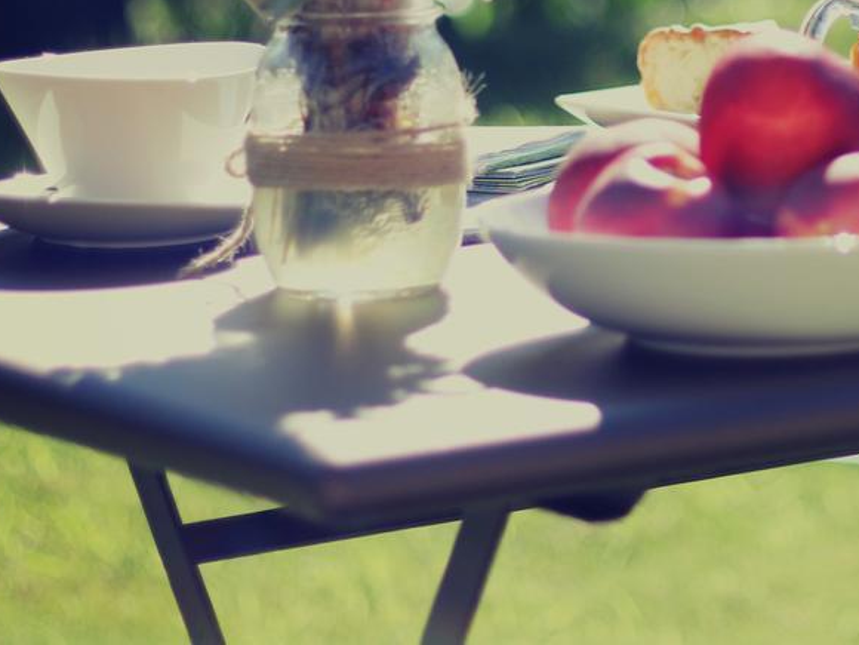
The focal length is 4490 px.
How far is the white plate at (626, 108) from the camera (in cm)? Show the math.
Endpoints: (567, 113), (695, 111)
Actual span ≈ 7.3 cm
Span in the image = √((695 − 567)² + (113 − 111)²) = 128 px
Distance from the camera = focal length × actual span / span in the image = 4490 × 7.3 / 128 = 256.1 cm
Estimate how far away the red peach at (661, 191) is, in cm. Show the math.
Endpoints: (575, 213), (730, 213)
Actual span ≈ 6.9 cm
Span in the image = 730 − 575 = 155 px
Distance from the camera = focal length × actual span / span in the image = 4490 × 6.9 / 155 = 199.9 cm
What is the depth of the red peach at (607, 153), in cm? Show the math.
Endpoints: (547, 218), (693, 131)
Actual span ≈ 7.9 cm
Span in the image = √((693 − 547)² + (218 − 131)²) = 170 px
Distance from the camera = focal length × actual span / span in the image = 4490 × 7.9 / 170 = 208.7 cm
